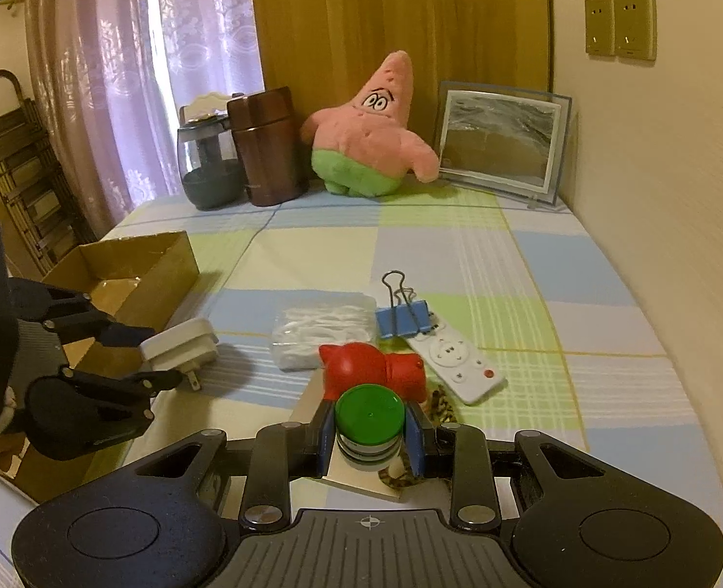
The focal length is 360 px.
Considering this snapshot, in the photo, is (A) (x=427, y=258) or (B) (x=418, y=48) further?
(B) (x=418, y=48)

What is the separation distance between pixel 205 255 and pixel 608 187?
543mm

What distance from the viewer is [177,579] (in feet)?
0.115

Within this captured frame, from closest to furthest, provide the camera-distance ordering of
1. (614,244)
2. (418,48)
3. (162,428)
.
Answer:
(162,428) < (614,244) < (418,48)

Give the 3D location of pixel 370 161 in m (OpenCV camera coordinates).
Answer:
(0.013, -0.191, 0.500)

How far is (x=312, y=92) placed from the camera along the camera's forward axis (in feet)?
1.846

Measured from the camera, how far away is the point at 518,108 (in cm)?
46.2

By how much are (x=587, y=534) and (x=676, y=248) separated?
1.083 feet

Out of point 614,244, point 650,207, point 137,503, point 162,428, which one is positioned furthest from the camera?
point 614,244

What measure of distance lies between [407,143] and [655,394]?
44.3 centimetres

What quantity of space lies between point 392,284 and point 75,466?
1.130 feet

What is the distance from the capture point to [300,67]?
0.538m

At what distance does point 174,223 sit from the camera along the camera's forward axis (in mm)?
588

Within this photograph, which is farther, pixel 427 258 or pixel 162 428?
pixel 427 258

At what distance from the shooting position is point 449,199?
1.731ft

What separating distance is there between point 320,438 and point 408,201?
1.553ft

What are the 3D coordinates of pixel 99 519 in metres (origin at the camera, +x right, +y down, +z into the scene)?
(-0.047, 0.039, 0.042)

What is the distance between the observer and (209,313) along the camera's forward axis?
0.364 meters

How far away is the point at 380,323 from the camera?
28.3cm

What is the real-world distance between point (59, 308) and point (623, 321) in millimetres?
471

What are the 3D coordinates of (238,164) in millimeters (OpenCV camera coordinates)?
(-220, -235, 600)

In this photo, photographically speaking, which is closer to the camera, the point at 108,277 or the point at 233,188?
the point at 108,277

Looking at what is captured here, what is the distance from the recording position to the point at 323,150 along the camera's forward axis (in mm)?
524
